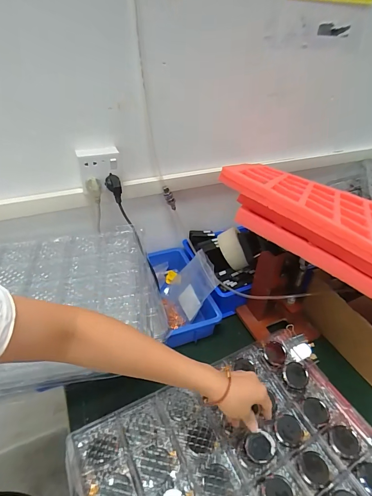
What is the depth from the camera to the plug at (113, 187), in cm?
65.1
